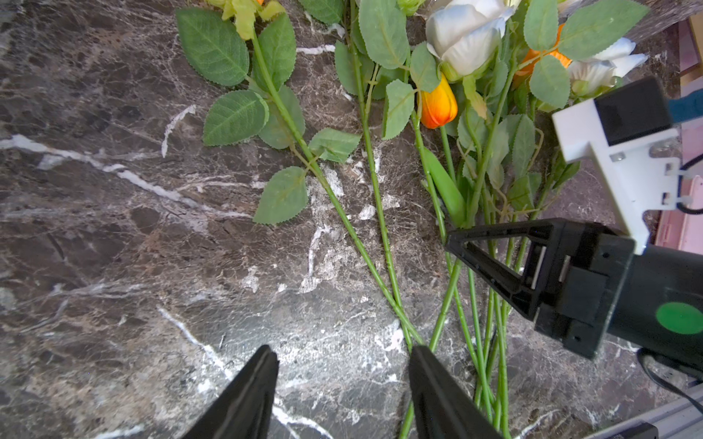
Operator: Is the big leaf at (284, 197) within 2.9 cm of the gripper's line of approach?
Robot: no
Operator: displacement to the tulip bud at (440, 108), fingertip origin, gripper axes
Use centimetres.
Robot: right 8.6 cm / up 7.1 cm / forward 17.3 cm
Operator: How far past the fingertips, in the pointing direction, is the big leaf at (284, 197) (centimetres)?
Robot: 12.0 cm
